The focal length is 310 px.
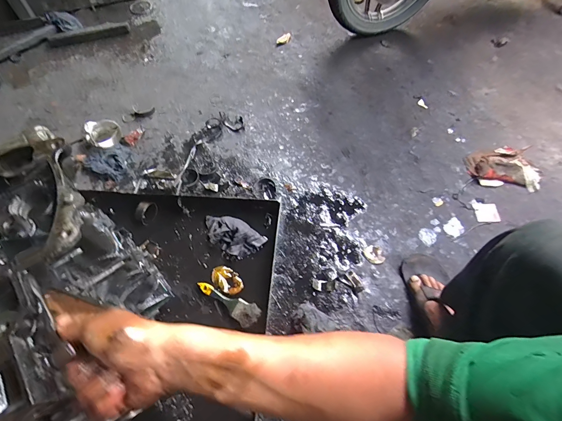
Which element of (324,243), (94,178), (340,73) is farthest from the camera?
(340,73)

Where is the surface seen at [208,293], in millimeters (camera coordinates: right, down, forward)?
(-184, 211, 776)

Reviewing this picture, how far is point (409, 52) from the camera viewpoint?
4.226ft

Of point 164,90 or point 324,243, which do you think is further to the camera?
point 164,90

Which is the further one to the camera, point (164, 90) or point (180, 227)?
point (164, 90)

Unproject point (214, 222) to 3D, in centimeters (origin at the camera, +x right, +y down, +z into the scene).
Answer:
(-18.8, 3.4, 86.9)

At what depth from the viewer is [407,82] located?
1.209 m

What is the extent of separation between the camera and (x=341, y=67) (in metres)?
1.262

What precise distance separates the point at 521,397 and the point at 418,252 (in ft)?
2.278

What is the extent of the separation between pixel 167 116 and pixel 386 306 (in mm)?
963

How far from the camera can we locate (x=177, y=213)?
35.11 inches

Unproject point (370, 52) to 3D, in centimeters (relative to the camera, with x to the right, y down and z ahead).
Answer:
(37.9, -66.7, 129.0)

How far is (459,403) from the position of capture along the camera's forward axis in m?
0.219

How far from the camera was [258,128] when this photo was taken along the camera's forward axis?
108.0cm

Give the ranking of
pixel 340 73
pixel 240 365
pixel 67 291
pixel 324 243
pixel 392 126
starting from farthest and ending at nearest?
pixel 340 73, pixel 392 126, pixel 324 243, pixel 67 291, pixel 240 365

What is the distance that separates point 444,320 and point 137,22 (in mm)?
1686

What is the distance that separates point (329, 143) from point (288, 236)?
14.94 inches

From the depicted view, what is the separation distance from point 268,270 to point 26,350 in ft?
1.768

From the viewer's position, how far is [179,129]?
42.50 inches

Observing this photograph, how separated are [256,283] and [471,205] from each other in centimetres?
67.2

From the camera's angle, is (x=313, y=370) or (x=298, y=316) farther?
(x=298, y=316)

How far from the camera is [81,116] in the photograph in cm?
112.0

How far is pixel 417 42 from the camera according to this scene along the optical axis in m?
1.344
